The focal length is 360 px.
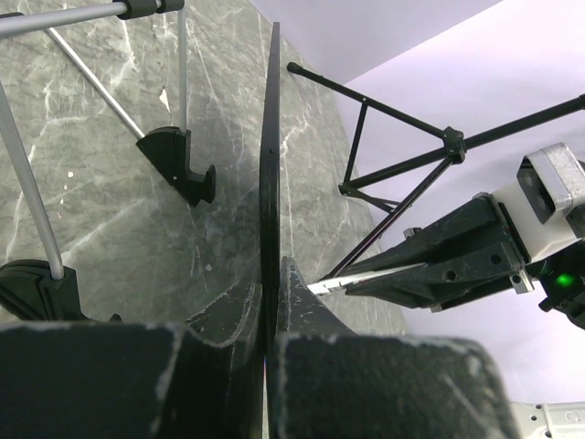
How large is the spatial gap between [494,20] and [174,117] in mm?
796

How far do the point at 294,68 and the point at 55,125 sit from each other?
509 millimetres

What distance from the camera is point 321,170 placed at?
64.4cm

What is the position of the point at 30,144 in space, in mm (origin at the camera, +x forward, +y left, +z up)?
(210, 155, 46)

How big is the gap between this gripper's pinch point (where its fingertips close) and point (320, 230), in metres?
0.40

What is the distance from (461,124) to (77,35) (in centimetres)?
76.9

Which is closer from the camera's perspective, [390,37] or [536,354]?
[536,354]

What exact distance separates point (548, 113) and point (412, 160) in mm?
199

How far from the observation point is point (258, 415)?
81 mm

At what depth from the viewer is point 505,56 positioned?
768 millimetres

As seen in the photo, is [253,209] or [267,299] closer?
[267,299]

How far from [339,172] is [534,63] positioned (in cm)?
47.2

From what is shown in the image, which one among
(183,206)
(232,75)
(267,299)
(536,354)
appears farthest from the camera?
(536,354)

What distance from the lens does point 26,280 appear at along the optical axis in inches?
6.27

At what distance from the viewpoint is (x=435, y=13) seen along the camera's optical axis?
0.78 meters

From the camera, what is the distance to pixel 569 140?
0.70 meters

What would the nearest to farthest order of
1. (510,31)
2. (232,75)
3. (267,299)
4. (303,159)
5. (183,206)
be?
(267,299), (183,206), (232,75), (303,159), (510,31)

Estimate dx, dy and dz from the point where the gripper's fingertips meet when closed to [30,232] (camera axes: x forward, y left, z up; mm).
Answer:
(46, 138, 12)

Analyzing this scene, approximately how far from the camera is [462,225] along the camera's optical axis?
0.888 ft

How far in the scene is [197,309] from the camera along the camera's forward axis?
281 mm

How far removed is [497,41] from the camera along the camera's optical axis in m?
0.78

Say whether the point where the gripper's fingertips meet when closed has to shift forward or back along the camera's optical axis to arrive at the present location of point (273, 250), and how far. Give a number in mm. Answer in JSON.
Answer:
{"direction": "back", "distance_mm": 25}

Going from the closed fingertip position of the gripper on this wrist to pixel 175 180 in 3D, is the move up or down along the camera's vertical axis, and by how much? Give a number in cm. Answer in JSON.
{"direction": "up", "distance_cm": 5.2}

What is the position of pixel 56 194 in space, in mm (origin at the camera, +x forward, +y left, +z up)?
(214, 142, 17)

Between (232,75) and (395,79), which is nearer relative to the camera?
(232,75)

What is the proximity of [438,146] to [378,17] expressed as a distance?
313 mm

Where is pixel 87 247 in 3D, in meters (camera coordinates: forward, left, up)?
(0.220, 0.126, -0.016)
